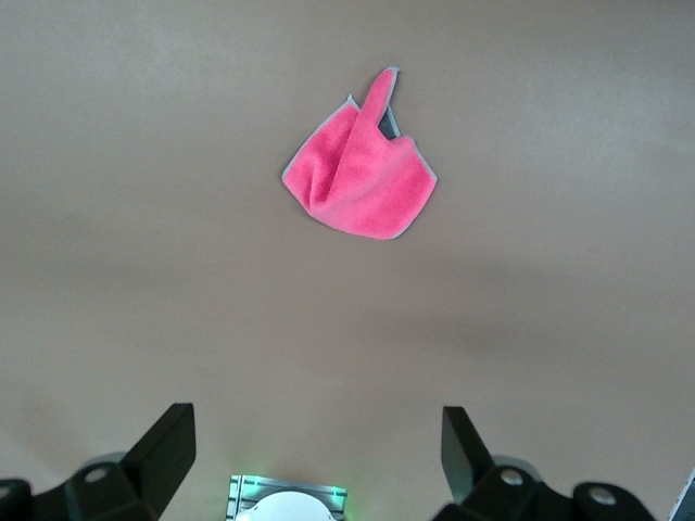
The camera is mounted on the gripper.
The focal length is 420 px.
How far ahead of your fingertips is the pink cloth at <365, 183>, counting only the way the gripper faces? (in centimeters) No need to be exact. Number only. 38
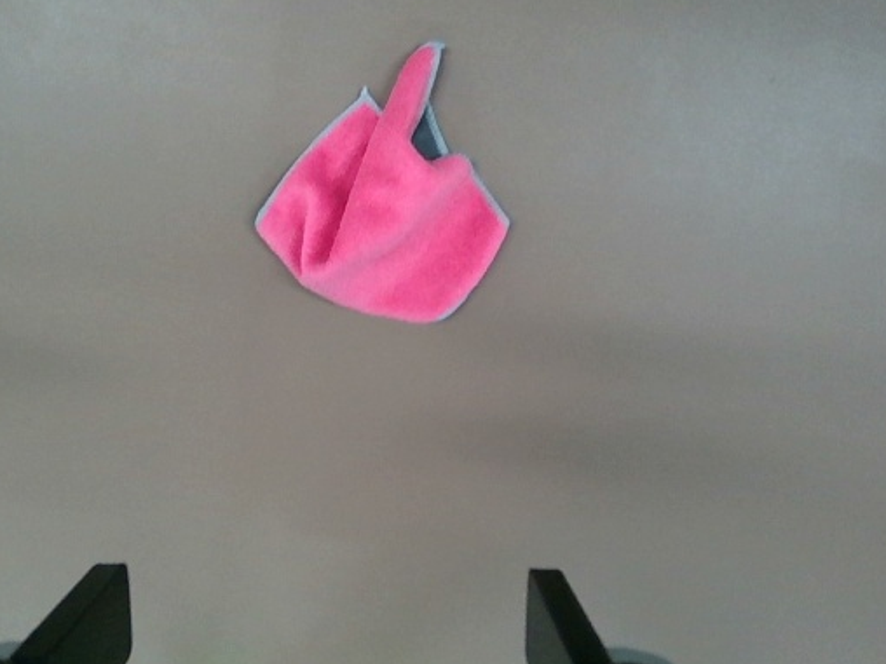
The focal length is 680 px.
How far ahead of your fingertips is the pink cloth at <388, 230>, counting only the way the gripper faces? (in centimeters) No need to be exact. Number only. 36
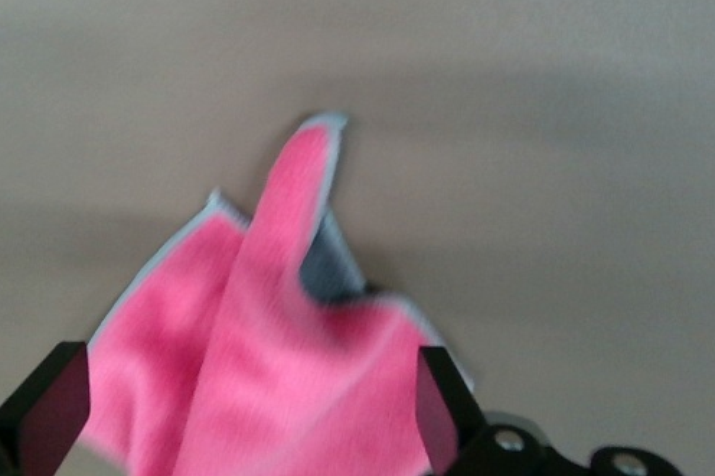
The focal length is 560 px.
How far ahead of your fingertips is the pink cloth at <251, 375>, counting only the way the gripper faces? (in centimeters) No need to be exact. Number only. 7
